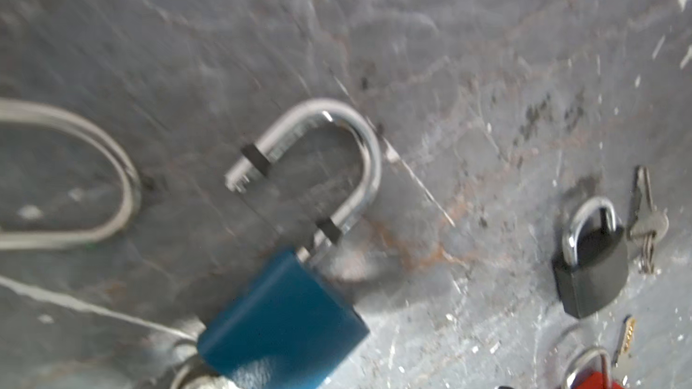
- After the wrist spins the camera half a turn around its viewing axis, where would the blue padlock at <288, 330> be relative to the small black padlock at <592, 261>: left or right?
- right
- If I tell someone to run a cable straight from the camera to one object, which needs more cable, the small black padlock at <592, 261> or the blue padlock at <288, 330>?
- the small black padlock
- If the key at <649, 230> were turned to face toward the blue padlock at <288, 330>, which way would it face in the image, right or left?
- left
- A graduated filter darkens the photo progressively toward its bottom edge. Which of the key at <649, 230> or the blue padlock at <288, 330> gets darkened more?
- the blue padlock
